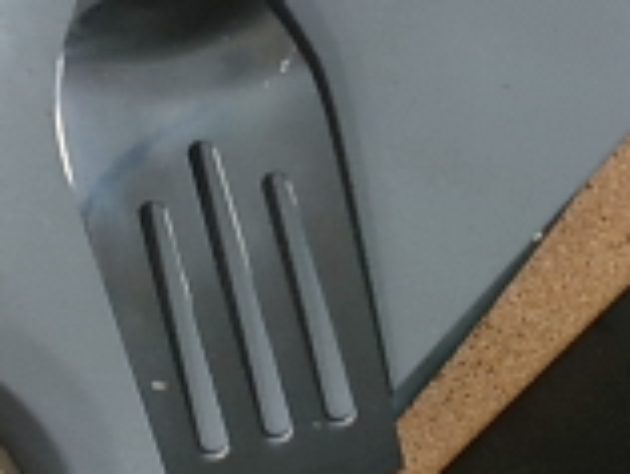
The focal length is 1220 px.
How far from the camera would you say the surface at (230, 399) is?

21.8 cm

So how far away from us is the surface at (130, 383) in this picture?

21.6 cm

How much more depth does the surface at (447, 443) have than the surface at (82, 138)?

29.7 cm

